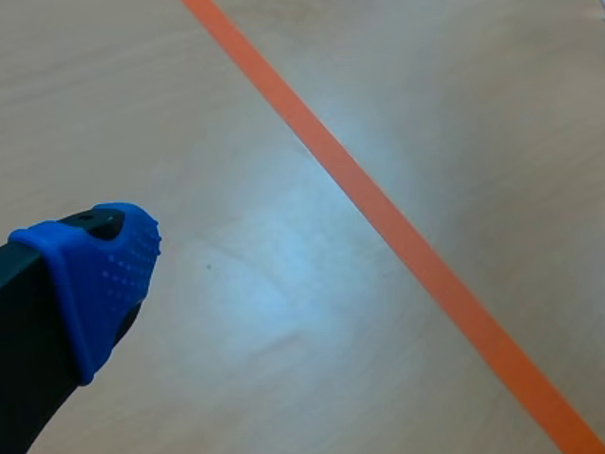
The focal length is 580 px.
### What's the distance to point 407,28 from the camera position?
roughly 40.7 cm

### Looking at this photo, what's the depth of point 97,401?
roughly 26.3 cm

### Estimate depth: point 548,391.
roughly 27.4 cm

### Which is nearer to the camera, would you say: point 533,185 or point 273,353?
point 273,353

### Point 364,376 is how far from the camera?
roughly 27.5 cm

